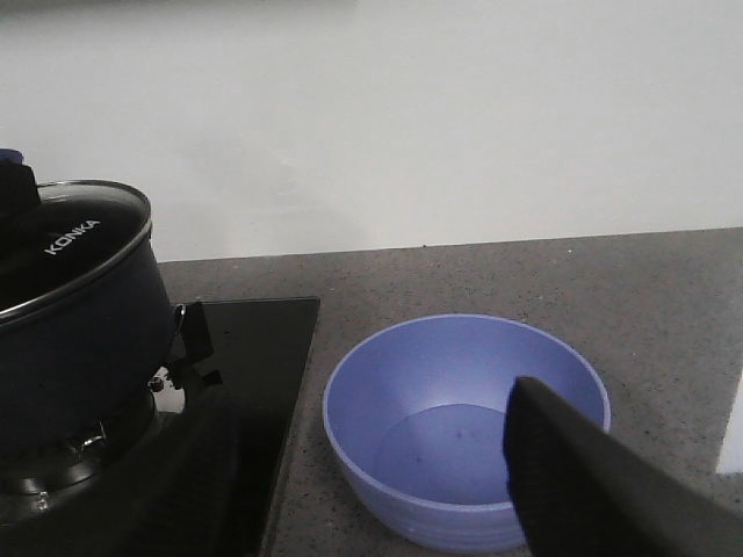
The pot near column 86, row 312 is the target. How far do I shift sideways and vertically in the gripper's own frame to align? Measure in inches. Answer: 5.8 inches to the left; 2.2 inches down.
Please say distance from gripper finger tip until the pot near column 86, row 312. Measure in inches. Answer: 9.2 inches.
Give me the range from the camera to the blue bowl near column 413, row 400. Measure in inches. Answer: 15.0 inches.
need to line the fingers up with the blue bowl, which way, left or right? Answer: Right.
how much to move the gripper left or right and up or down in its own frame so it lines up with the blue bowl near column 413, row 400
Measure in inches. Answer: 1.1 inches to the right; 5.8 inches down.
